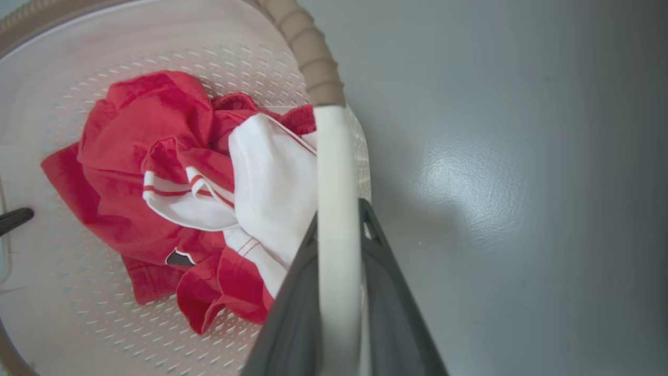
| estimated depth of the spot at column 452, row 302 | 0.208m |
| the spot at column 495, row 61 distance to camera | 0.185m |
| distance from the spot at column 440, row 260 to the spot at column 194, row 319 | 0.202m |
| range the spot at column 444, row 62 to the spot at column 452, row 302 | 0.189m |
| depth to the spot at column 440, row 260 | 0.208m |
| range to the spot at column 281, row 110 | 0.196m |
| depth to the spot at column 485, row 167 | 0.192m |
